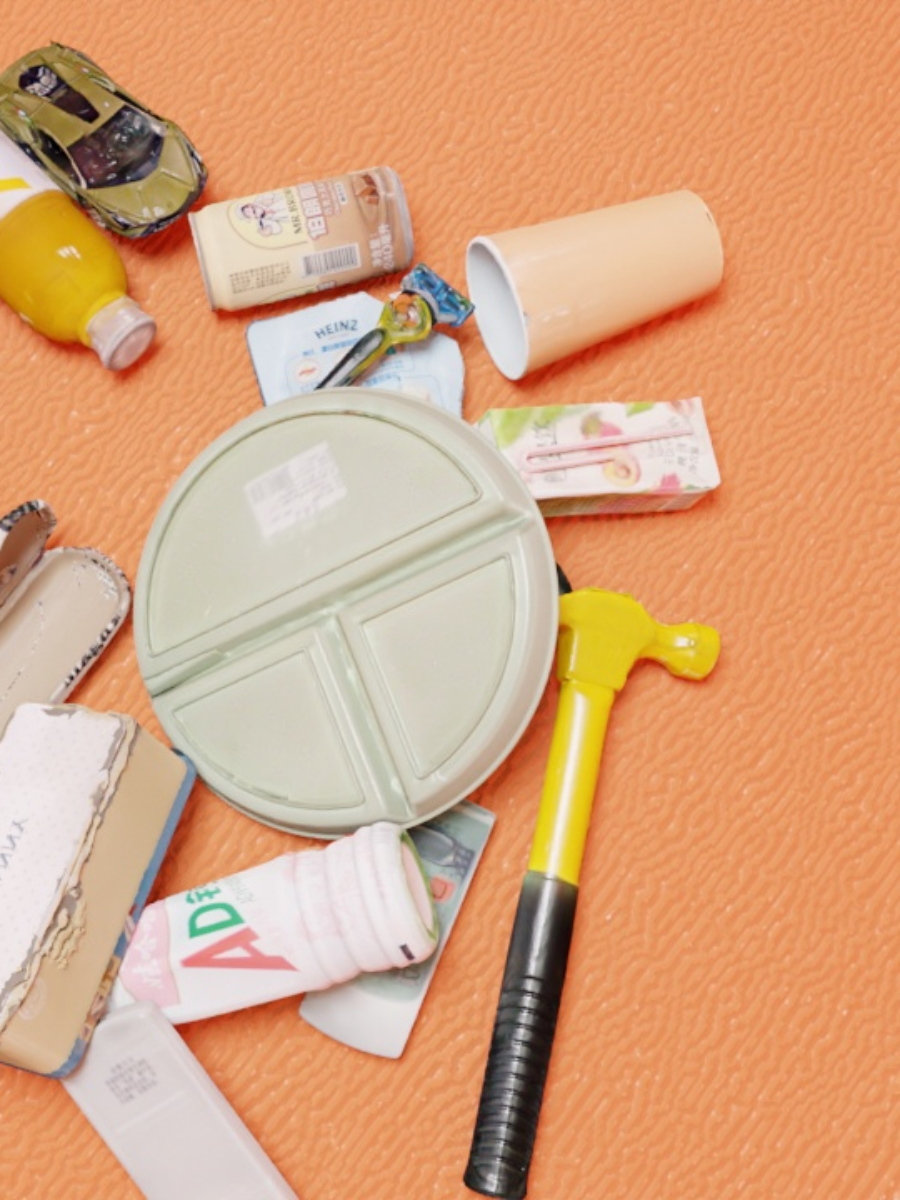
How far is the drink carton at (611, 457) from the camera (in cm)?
79.5
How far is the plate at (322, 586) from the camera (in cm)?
76.2
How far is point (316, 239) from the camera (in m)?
0.81
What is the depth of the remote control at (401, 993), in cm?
76.9
